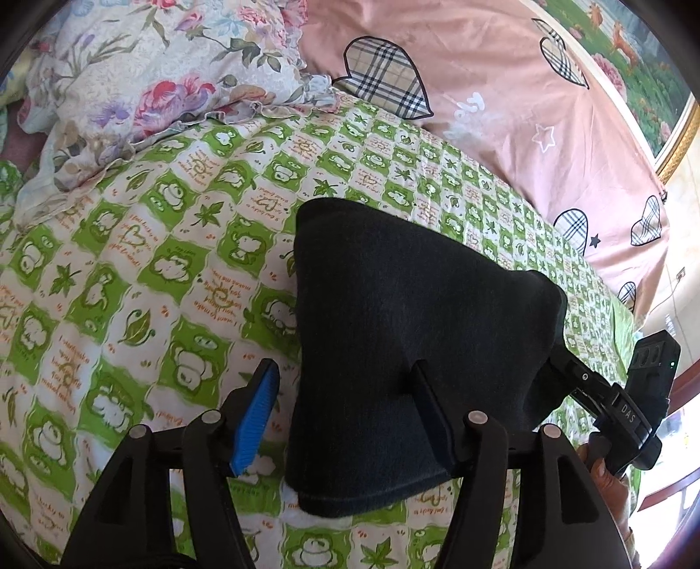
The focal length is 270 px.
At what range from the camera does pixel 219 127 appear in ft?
0.706

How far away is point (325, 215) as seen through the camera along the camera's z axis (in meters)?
0.138

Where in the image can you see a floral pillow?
[153,79]

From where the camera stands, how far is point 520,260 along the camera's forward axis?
37.0cm

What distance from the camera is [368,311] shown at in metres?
0.118

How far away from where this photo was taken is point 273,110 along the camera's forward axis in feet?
0.884

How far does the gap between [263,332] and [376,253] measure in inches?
3.31

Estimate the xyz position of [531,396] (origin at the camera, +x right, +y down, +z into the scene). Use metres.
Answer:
(0.138, 0.075, 0.152)

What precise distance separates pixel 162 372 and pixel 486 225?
1.359ft

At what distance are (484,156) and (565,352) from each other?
39.3 cm

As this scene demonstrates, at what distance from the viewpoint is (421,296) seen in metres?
0.132

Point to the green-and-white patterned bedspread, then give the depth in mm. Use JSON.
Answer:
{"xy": [131, 271], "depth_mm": 129}

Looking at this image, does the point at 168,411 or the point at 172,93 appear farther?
the point at 172,93

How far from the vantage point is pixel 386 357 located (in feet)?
0.368

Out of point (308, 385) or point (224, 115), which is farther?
point (224, 115)

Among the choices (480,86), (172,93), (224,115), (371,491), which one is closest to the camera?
(371,491)

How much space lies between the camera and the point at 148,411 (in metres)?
0.102

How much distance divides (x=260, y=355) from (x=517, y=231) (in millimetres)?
444

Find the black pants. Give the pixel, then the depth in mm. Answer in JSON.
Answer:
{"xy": [393, 341], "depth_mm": 116}

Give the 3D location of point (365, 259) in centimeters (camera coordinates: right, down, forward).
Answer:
(1.0, -1.6, 12.6)
